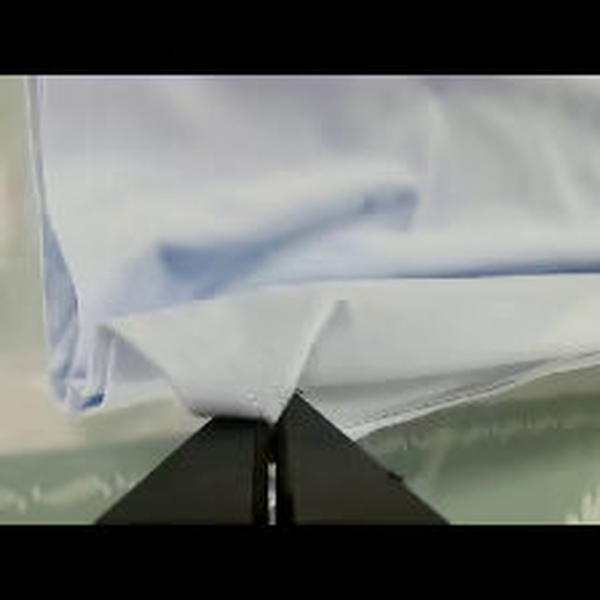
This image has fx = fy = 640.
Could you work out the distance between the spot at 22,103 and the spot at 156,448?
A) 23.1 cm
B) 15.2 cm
B) 15.2 cm
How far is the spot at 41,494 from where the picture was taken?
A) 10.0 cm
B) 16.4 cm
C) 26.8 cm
C) 26.8 cm
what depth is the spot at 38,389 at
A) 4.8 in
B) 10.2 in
B) 10.2 in
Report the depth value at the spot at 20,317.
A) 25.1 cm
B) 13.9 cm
A) 25.1 cm
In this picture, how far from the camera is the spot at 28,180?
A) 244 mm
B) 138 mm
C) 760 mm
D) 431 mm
A) 244 mm
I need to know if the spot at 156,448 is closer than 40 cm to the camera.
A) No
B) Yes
B) Yes
